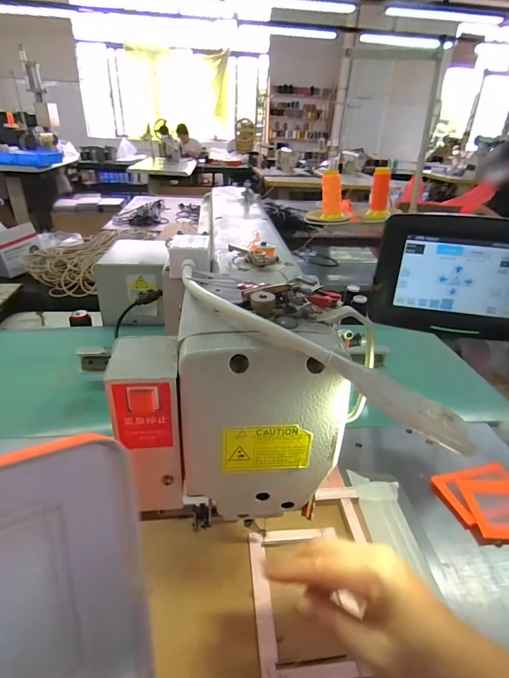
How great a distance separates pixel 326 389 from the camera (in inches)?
9.51

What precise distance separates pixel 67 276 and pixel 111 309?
1.336 feet

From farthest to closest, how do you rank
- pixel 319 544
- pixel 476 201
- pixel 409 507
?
pixel 476 201 → pixel 409 507 → pixel 319 544

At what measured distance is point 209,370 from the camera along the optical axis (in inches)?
9.07

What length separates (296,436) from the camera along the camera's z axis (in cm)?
25.3

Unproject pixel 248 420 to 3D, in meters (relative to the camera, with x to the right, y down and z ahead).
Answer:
(-0.004, 0.054, 0.244)

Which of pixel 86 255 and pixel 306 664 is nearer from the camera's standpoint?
pixel 306 664

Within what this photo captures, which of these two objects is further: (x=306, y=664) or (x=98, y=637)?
(x=306, y=664)

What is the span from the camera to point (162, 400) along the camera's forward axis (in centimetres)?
23.3

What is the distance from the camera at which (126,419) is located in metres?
0.24

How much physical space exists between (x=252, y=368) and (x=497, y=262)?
0.36 m

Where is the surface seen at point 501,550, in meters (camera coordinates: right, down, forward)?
(0.262, 0.225, 0.395)

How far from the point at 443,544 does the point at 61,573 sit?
36.9 cm

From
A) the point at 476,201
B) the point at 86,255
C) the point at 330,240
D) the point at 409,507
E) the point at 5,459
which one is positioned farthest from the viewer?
the point at 330,240

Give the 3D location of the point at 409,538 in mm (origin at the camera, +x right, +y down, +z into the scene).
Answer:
(165, 212, 397)

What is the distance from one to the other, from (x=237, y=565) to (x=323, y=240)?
1.51 meters

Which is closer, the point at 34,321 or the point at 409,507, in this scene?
the point at 409,507

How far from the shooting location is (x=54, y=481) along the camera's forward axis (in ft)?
0.64

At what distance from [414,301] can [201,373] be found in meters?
0.33

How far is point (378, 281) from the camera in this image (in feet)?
1.49

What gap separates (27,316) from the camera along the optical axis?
3.295 ft

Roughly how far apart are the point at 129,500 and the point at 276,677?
21.5 cm

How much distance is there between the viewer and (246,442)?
0.823 ft
